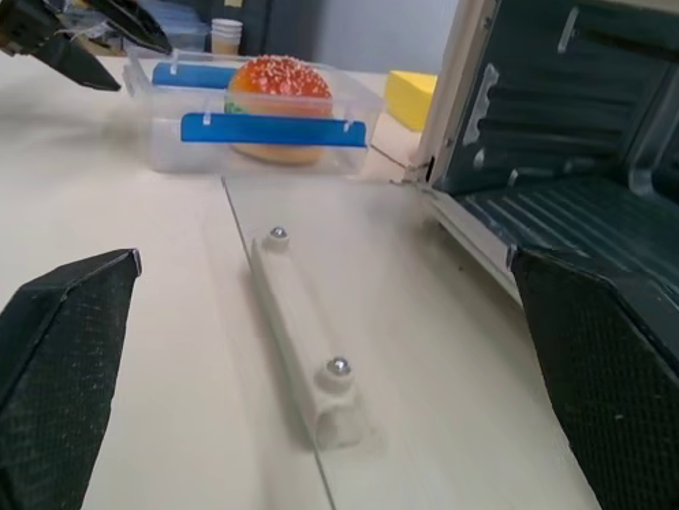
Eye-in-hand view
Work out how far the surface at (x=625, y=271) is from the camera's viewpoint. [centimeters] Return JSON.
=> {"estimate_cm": 7.8}
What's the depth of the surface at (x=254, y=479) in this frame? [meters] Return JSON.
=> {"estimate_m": 0.201}
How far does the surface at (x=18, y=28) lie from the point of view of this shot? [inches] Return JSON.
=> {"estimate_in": 13.3}
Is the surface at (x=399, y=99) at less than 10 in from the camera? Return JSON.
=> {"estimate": false}
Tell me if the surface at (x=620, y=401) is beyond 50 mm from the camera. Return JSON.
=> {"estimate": true}
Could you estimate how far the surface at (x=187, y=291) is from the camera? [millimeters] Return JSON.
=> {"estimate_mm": 289}
